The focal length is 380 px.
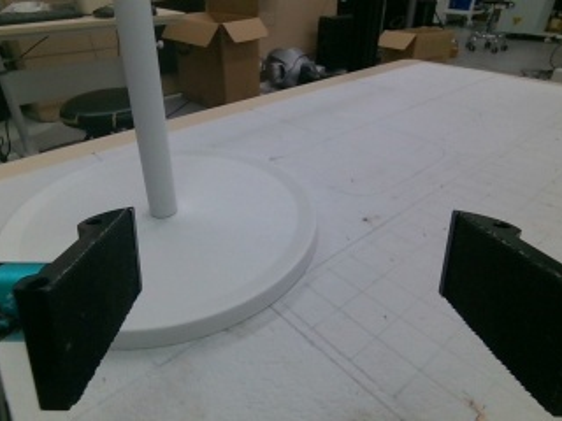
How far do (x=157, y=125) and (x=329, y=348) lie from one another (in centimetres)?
15.6

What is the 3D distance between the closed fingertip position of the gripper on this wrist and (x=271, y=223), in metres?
0.139

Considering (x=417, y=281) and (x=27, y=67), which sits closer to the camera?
(x=417, y=281)

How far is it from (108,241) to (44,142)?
2.198 m

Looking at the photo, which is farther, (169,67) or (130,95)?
(169,67)

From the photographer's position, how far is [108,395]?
0.159 metres

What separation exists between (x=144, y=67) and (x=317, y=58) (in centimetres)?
314.8

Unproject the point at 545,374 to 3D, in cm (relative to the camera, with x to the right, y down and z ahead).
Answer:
(4.7, 2.9, 7.1)

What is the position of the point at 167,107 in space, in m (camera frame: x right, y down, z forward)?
(-0.744, -0.674, 2.450)

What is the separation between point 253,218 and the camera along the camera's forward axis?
0.845 ft

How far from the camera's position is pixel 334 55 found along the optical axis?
9.765 ft

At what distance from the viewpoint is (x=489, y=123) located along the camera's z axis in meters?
0.440

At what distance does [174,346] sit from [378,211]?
0.174m

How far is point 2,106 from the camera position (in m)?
2.124

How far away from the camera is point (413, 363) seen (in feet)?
0.586

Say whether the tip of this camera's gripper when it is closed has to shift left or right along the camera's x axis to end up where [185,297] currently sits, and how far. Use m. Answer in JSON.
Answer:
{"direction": "left", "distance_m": 0.051}

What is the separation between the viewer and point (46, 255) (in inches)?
8.62

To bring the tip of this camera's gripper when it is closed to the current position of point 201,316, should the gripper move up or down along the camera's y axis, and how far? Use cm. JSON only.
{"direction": "down", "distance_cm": 4.4}

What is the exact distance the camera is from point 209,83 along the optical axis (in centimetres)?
237.3

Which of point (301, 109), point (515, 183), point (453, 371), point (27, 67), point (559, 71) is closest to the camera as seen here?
point (453, 371)

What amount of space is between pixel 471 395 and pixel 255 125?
33.3cm

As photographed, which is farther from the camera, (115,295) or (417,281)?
(417,281)

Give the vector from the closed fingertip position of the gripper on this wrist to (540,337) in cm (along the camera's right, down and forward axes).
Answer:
(4.6, 1.6, -4.2)

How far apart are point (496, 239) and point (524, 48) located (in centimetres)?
467.4

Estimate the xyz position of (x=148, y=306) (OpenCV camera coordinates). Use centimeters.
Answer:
(-6.7, 4.8, 18.8)

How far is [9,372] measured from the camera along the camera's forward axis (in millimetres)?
164

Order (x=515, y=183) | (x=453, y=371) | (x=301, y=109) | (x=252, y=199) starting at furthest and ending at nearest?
(x=301, y=109) > (x=515, y=183) > (x=252, y=199) > (x=453, y=371)
